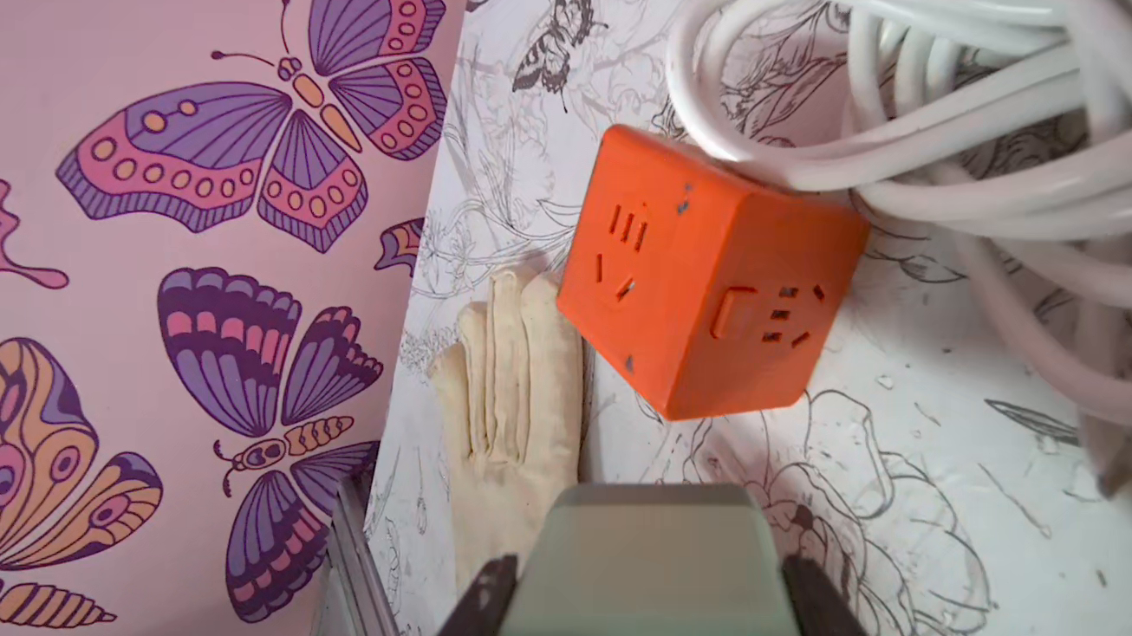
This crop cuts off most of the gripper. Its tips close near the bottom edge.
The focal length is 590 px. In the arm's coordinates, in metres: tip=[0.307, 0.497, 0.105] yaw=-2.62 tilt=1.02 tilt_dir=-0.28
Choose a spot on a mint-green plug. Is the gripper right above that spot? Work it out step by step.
Mint-green plug: pixel (647, 564)
Spot straight below the gripper: (916, 515)
Error right in the picture ≈ 0.009 m (as if seen from straight overhead; perspective puts the point's pixel left of the landing spot)
Error up in the picture ≈ 0.008 m (as if seen from straight overhead; perspective puts the point's pixel below the landing spot)
Picture right, in the arm's axes = (cos(yaw), sin(yaw)) = (cos(-2.62), sin(-2.62)) = (-0.867, -0.498)
Picture up, in the arm's axes = (-sin(yaw), cos(yaw)) = (0.498, -0.867)
Move = error right × picture right + error up × picture up = 0.009 × (-0.867, -0.498) + 0.008 × (0.498, -0.867) = (-0.004, -0.011) m
New position = tip + move = (0.307, 0.497) + (-0.004, -0.011) = (0.303, 0.486) m
Distance to move = √((-0.004)² + (-0.011)²) = 0.012 m
Lined up (within 0.02 m)? 0.012 < 0.02, so yes
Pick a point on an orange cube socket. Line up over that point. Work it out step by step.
Orange cube socket: pixel (696, 274)
Spot straight below the gripper: (916, 515)
Error right in the picture ≈ -0.020 m
Error up in the picture ≈ 0.056 m
Picture right, in the arm's axes = (cos(yaw), sin(yaw)) = (cos(-2.62), sin(-2.62)) = (-0.867, -0.498)
Picture up, in the arm's axes = (-sin(yaw), cos(yaw)) = (0.498, -0.867)
Move = error right × picture right + error up × picture up = -0.020 × (-0.867, -0.498) + 0.056 × (0.498, -0.867) = (0.045, -0.039) m
New position = tip + move = (0.307, 0.497) + (0.045, -0.039) = (0.352, 0.458) m
Distance to move = √(0.045² + (-0.039)²) = 0.060 m
Lined up already (within 0.02 m)? 0.060 ≥ 0.02, so no
